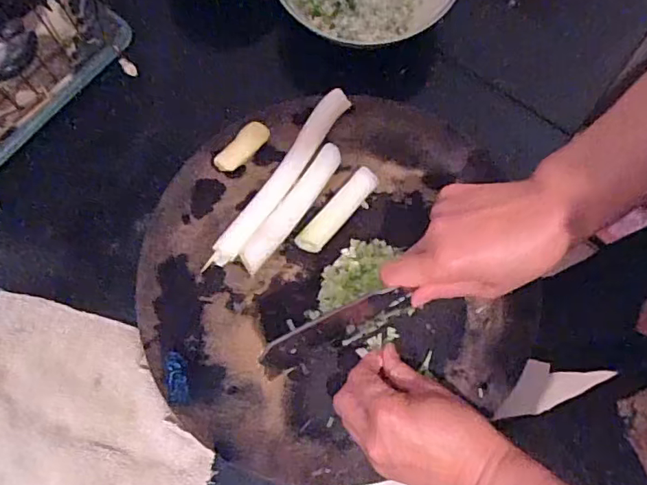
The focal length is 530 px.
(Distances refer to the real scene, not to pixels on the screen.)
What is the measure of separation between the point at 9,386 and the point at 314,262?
300mm

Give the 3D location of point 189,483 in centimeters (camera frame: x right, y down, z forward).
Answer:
(-11.6, 21.0, 46.4)

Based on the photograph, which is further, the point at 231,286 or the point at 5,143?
the point at 5,143

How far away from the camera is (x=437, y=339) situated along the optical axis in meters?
0.467

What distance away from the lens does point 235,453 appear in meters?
0.440

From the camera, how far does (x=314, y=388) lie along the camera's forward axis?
45.3 centimetres

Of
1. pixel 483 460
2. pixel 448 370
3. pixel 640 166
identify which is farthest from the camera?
pixel 448 370

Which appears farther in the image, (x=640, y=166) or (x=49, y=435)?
(x=49, y=435)

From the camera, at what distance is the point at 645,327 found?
40.3cm

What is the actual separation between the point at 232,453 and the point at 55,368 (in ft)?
0.624

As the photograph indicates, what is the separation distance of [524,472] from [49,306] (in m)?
0.435

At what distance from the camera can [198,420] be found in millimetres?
447

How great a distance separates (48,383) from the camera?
0.489 m

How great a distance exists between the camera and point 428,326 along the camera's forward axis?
0.470 metres

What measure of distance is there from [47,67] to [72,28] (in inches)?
1.82

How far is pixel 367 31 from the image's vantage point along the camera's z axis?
0.561 meters

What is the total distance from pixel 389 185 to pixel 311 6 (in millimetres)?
223

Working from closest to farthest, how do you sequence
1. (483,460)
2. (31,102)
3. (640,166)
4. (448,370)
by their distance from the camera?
(640,166) → (483,460) → (448,370) → (31,102)

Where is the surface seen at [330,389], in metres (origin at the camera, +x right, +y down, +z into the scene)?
(0.006, 0.125, 0.453)

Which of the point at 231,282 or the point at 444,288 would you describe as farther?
the point at 231,282

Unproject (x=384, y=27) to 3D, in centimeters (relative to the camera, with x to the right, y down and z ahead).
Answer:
(6.4, -22.8, 56.5)

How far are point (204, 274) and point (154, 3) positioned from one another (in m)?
0.310

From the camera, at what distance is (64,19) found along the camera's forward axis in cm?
51.8
